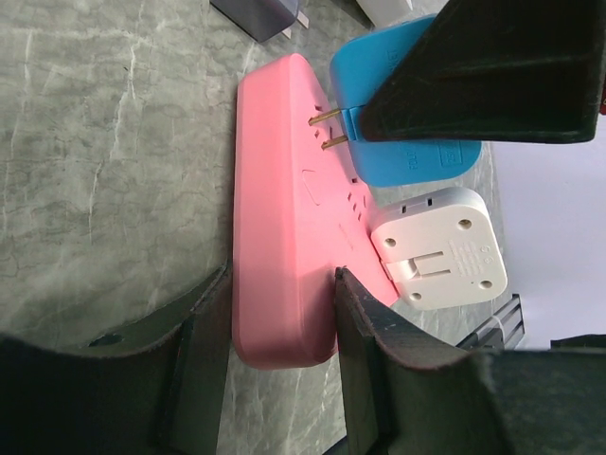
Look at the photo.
Query: From the camera's view, a person staring at the pink power strip hears 'look at the white adapter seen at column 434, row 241'. Which way do they turn, right or left?
Result: right
Query: If the image were mirrored left-to-right, which side would the white adapter be on relative to the pink power strip, left or right?
Result: left
